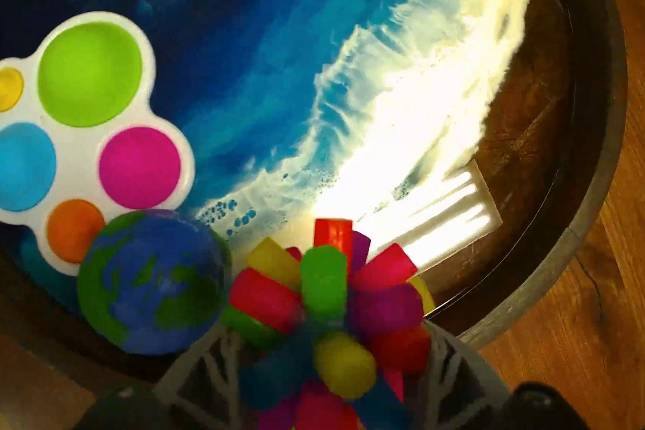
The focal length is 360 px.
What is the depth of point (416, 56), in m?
0.209
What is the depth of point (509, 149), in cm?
21.7
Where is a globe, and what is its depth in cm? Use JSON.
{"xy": [150, 281], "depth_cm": 13.1}
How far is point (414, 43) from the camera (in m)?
0.209
